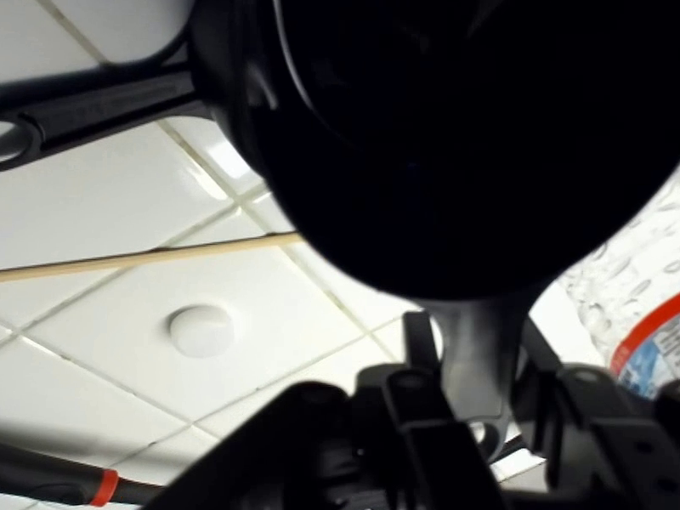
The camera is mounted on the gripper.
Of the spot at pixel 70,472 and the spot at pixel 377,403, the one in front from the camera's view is the spot at pixel 377,403.
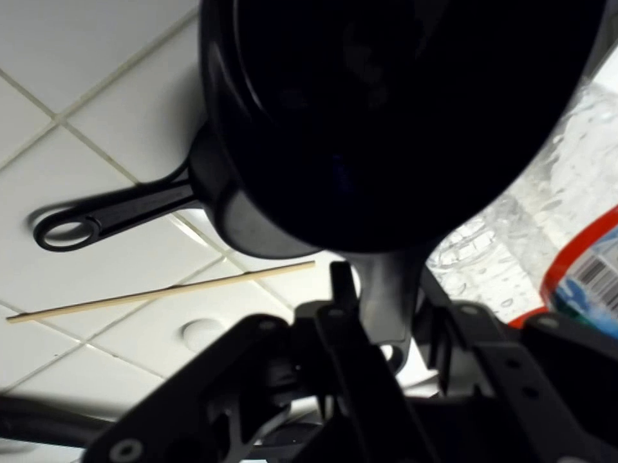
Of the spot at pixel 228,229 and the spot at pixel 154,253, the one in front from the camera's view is the spot at pixel 228,229.
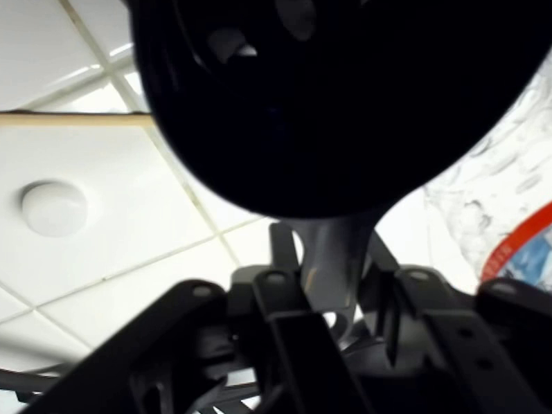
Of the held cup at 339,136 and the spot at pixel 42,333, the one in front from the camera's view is the held cup at 339,136.
